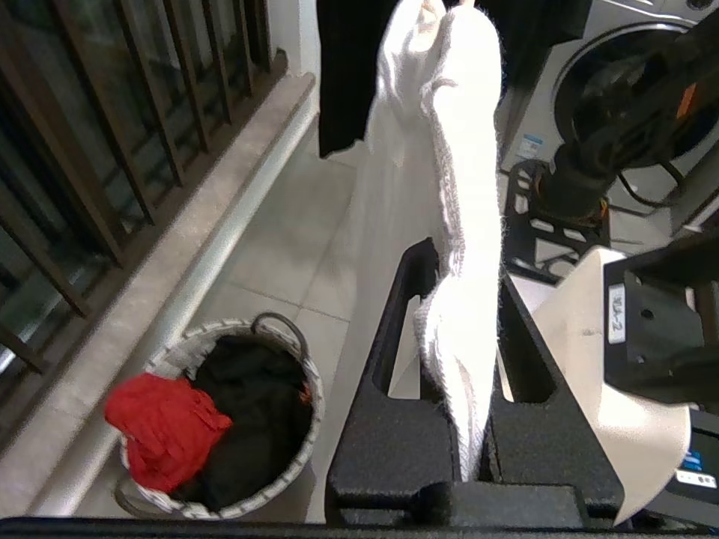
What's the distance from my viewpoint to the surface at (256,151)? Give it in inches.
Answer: 54.6in.
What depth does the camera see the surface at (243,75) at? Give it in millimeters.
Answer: 1348mm.
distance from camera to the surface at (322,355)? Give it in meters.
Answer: 1.384m.
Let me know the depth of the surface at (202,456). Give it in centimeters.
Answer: 91.0cm.
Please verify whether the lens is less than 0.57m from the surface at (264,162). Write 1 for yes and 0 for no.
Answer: 0
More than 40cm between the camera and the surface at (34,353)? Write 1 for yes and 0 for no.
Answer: 1
